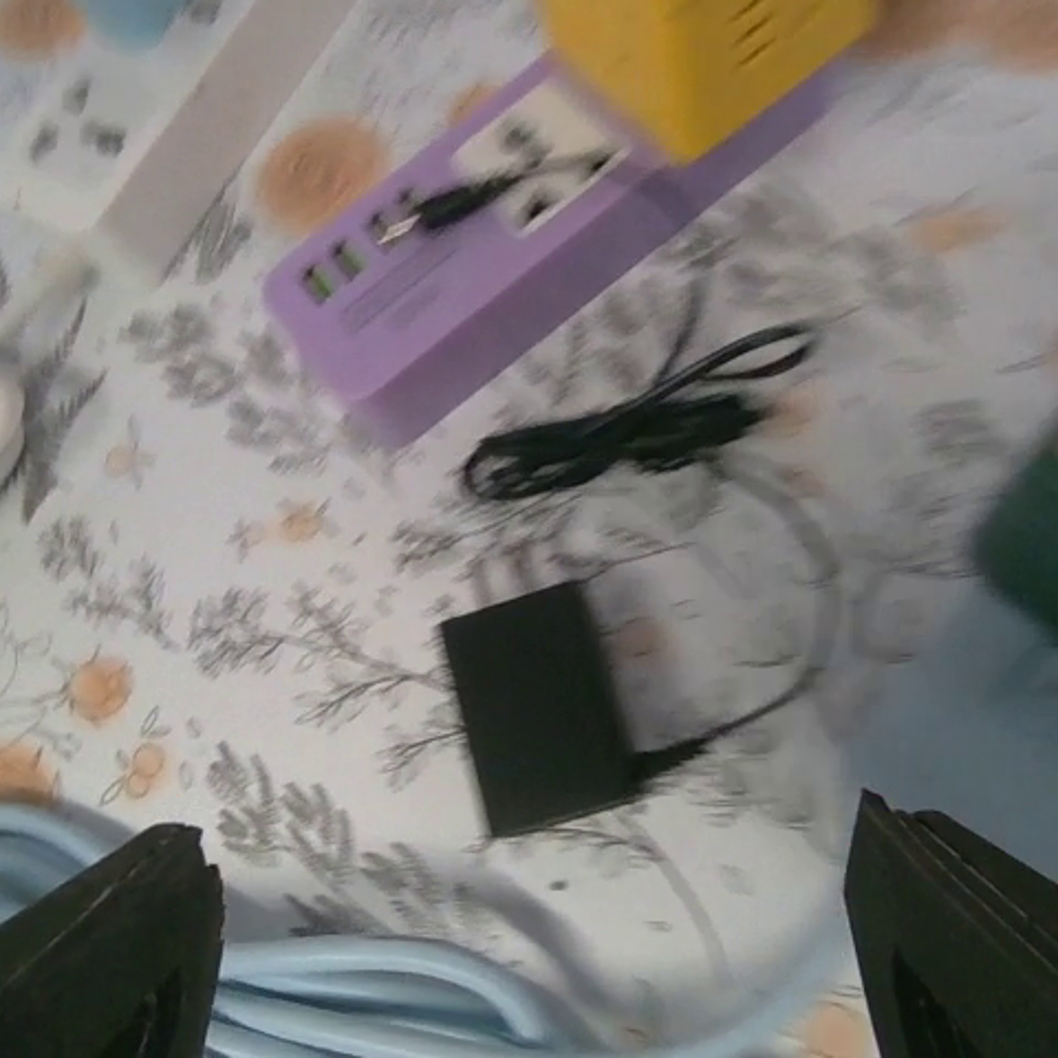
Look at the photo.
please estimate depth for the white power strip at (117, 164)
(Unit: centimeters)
~26.7 centimetres
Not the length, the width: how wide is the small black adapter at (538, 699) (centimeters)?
~3.3 centimetres
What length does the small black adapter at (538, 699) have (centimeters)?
~4.8 centimetres
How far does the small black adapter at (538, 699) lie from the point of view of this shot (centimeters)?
~20.2 centimetres
